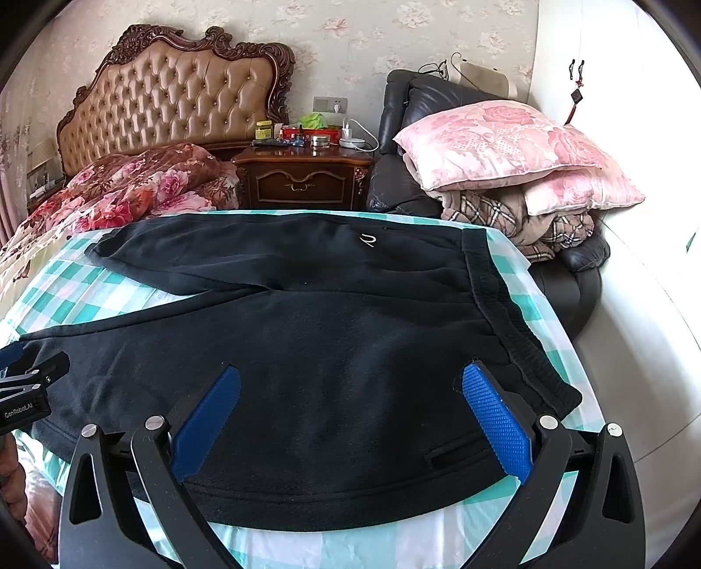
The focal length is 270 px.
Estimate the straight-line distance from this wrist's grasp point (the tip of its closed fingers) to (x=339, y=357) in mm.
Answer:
134

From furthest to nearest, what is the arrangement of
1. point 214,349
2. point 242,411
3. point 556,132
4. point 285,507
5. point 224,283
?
point 556,132 → point 224,283 → point 214,349 → point 242,411 → point 285,507

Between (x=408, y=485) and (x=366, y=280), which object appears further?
(x=366, y=280)

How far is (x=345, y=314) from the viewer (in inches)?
11.53

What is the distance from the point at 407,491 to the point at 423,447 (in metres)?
0.041

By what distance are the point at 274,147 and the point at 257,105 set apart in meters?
0.333

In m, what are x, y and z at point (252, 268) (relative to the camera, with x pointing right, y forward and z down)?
(-0.128, 0.329, -0.028)

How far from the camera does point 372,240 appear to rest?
444 millimetres

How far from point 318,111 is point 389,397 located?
1455mm

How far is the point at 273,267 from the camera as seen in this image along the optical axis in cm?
33.4

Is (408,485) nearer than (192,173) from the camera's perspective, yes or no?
Yes

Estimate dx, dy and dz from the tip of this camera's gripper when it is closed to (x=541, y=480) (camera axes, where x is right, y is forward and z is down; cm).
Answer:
(4.5, -8.8, 1.0)

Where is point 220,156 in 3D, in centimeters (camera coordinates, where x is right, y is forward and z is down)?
(-74.7, 126.2, -76.2)

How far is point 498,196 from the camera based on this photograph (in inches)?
27.18

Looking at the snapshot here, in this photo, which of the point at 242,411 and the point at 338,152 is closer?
the point at 242,411

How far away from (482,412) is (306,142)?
4.141 ft

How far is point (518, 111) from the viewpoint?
0.575 meters

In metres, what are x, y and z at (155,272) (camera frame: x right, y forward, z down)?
(-0.311, 0.344, -0.030)

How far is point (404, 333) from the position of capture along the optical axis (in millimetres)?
272

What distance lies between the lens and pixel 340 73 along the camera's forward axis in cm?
106.4

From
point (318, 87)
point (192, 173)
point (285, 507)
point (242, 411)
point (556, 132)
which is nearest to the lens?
point (285, 507)

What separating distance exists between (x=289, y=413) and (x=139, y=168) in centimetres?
141.3

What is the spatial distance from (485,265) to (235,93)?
4.728ft

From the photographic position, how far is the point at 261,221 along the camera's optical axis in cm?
48.3

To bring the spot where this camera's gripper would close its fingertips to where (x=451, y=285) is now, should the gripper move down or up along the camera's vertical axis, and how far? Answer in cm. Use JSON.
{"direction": "up", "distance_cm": 4.4}

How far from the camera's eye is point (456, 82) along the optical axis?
869 millimetres

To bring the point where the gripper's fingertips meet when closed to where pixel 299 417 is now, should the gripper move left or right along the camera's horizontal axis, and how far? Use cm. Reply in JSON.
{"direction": "left", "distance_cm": 4.7}
